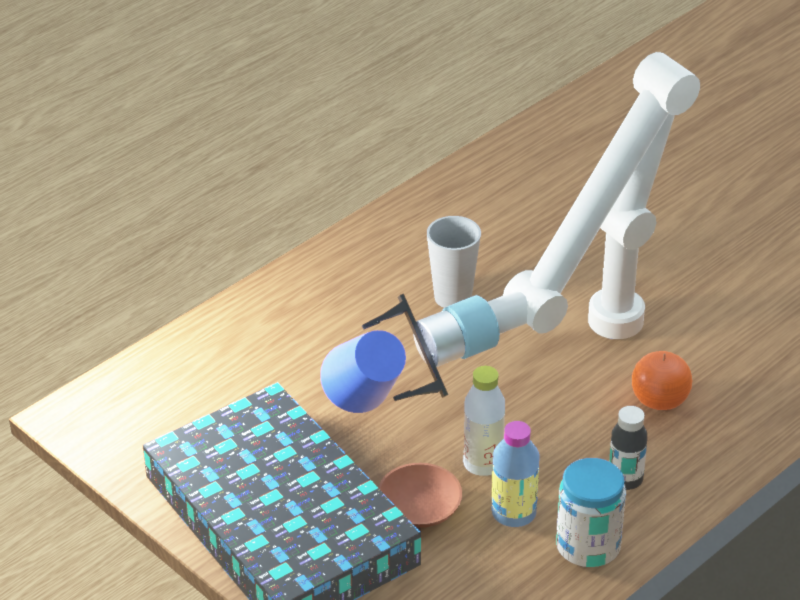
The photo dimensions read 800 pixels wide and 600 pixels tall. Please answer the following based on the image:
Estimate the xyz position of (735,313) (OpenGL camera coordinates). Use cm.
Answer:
(44.4, -1.8, -268.1)

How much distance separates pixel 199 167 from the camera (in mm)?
4112

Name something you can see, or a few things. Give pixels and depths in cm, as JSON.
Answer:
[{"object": "bottle", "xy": [629, 446], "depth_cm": 239.0}, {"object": "cup", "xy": [363, 371], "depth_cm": 235.1}]

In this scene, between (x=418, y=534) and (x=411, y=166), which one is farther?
(x=411, y=166)

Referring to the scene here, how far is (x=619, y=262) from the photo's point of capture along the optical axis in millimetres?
2574

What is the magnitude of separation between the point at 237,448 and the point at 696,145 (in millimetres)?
925

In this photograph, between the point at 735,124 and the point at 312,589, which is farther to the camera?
the point at 735,124

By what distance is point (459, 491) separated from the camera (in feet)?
7.880

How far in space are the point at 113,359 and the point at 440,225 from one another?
1.511 feet

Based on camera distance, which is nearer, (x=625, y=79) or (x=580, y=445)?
(x=580, y=445)

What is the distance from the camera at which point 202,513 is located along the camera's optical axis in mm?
2337

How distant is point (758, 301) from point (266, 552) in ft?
2.628

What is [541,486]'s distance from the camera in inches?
96.19

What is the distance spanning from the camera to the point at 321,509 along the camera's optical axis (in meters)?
2.341

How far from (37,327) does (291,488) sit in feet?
4.889

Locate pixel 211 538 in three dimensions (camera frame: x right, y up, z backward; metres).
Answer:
(-0.218, -0.275, -2.339)

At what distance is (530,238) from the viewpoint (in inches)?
110.37

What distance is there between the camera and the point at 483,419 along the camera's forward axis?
2.396 metres
